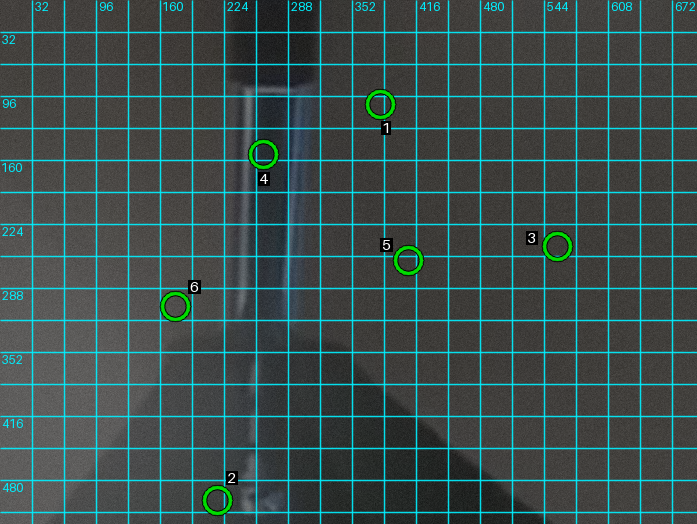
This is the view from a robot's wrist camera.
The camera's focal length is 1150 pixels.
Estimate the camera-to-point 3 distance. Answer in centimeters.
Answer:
It's roughly 9.9 cm from the lens.
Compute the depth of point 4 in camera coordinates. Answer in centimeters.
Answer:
Around 9.3 cm.
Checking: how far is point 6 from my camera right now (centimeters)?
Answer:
Looks like 9.9 cm.
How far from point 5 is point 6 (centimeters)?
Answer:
Looks like 2.0 cm.
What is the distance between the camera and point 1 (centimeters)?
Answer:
It's 9.1 cm away.
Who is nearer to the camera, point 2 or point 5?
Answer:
That would be point 2.
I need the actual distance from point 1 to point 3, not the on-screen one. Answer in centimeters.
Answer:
It's about 2.0 cm.
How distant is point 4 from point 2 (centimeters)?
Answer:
The distance is about 3.1 cm.
